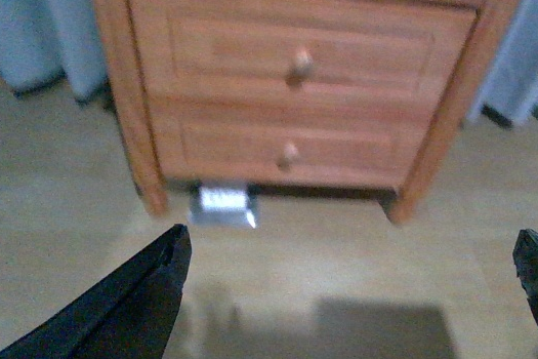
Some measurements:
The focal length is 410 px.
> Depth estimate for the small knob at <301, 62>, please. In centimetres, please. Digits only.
47.3
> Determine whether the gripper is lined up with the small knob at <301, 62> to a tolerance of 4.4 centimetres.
No.
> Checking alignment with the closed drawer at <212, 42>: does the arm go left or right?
left
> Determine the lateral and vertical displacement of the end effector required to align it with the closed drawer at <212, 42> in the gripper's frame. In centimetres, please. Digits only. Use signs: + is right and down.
(-11.9, 4.8)
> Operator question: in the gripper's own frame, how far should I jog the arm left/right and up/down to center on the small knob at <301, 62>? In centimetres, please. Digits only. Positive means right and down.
(-2.1, 7.4)
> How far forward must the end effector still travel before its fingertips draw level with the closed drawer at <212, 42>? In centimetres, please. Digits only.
37.6
